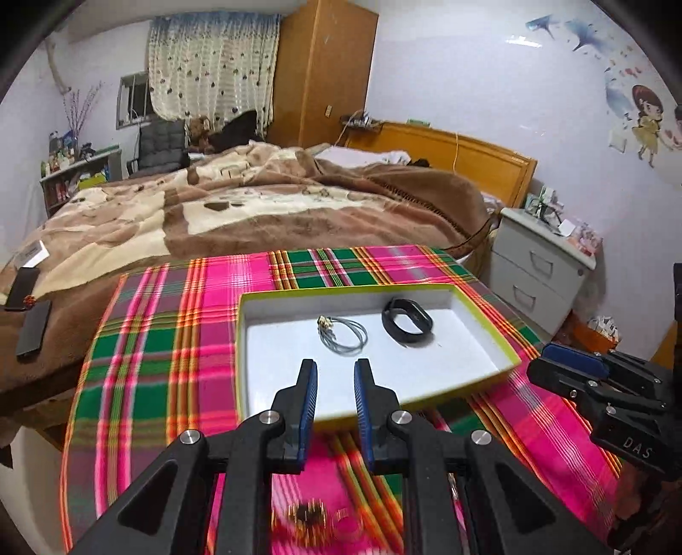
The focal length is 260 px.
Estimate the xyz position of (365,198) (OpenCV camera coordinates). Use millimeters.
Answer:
(104, -383, 948)

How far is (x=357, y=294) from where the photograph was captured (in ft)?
1.007

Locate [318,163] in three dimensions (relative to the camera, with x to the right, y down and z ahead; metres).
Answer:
(-0.112, -0.763, 1.344)

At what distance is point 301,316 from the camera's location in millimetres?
294

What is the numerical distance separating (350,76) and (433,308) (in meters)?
2.131

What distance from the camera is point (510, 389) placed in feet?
0.783

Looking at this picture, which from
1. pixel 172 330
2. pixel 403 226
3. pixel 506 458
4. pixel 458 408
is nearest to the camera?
pixel 506 458

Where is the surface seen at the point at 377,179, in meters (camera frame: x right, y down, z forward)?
(0.164, -0.496, 1.002)

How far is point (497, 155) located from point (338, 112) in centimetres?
129.0

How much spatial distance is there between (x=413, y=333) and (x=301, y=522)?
0.233 metres

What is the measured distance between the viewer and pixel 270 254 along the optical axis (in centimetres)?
40.3

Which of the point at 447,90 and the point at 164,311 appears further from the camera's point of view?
the point at 447,90

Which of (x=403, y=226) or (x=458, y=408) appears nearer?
(x=458, y=408)

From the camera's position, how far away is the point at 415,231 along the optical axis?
714 mm

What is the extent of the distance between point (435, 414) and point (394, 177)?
968mm

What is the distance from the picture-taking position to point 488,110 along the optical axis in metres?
0.991

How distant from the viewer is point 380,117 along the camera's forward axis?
164.9cm

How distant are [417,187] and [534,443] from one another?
0.940m

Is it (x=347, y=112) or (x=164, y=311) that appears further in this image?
(x=347, y=112)

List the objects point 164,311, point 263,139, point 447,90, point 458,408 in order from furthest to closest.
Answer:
point 263,139, point 447,90, point 164,311, point 458,408

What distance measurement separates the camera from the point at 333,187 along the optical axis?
3.458 ft

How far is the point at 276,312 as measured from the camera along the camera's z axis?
11.17 inches

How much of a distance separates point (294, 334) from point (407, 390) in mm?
128
